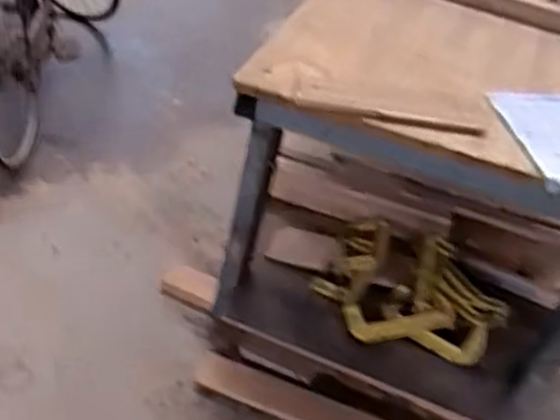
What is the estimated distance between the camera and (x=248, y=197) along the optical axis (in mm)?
1662

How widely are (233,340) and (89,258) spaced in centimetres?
47.1

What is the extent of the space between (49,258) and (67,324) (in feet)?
0.735

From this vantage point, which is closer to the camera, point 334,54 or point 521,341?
point 334,54

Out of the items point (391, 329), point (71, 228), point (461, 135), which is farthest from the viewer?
point (71, 228)

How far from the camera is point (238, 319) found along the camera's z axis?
1.812 m

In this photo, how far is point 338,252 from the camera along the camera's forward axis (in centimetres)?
197.0

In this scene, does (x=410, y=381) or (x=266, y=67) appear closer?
(x=266, y=67)

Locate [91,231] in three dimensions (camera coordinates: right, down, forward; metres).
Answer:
(-0.529, 0.060, 1.968)

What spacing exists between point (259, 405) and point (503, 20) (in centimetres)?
105.8

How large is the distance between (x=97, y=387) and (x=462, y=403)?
0.863 meters

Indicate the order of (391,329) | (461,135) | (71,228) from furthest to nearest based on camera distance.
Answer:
1. (71,228)
2. (391,329)
3. (461,135)

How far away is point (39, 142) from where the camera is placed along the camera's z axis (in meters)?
2.277

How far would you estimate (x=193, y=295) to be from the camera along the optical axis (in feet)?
6.215

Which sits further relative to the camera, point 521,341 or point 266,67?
point 521,341

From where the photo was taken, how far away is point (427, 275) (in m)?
1.777

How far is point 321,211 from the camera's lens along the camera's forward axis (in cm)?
203.0

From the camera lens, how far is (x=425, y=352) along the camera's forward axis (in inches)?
68.44

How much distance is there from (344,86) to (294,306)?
1.993 ft

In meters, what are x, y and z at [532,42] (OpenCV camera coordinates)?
(0.560, -0.375, 1.802)

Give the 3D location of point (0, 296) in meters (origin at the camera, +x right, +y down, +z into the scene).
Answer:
(-0.737, 0.227, 1.794)

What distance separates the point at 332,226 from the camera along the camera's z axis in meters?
2.044

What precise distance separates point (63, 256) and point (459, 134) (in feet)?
3.619
